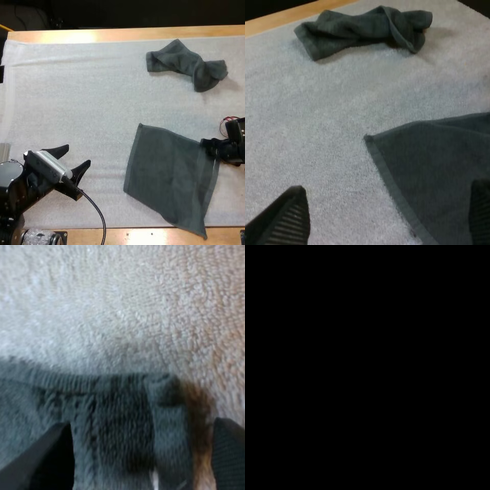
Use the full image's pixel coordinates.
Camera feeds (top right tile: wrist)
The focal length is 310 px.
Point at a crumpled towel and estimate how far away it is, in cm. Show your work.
Location: (363, 28)
Opposite edges: (297, 36), (428, 27)
Size in the image = √((428 - 297)² + (36 - 27)²) = 131 px
Actual size ≈ 26.4 cm
Depth = focal length × actual size / size in the image = 310 × 26.4 / 131 = 62.5 cm
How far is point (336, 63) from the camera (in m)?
0.57
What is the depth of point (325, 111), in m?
0.49
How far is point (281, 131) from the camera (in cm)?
45.4
